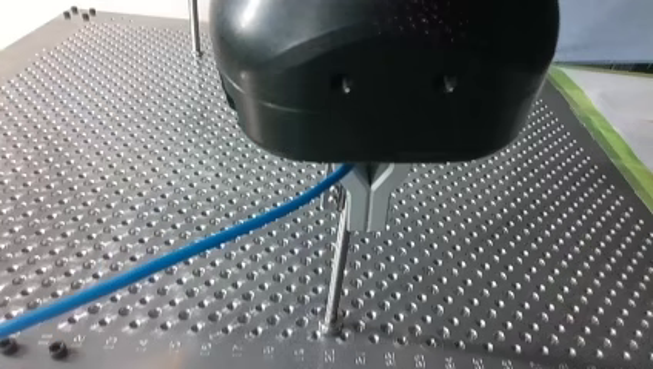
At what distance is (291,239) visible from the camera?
394 millimetres

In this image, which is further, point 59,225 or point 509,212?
point 509,212

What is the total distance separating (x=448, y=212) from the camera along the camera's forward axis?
17.55 inches

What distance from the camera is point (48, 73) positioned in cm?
59.6

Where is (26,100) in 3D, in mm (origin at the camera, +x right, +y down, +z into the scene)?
(-348, -113, 535)

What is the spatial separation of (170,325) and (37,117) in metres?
0.332

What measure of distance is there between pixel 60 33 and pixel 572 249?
29.60 inches

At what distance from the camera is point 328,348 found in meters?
0.311

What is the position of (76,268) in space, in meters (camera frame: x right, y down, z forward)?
(-0.187, 0.051, 0.344)

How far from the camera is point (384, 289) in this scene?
357mm

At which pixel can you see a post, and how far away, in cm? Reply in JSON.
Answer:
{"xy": [334, 277], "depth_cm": 29.6}

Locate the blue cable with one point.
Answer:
[191, 249]

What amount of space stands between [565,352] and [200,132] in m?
0.406

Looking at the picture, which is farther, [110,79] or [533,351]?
[110,79]

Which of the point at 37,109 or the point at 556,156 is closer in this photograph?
the point at 37,109

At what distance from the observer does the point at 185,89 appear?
60.1 cm

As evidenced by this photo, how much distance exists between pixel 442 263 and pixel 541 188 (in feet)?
0.600

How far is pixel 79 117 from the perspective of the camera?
517 millimetres

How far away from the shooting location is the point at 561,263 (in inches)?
16.05
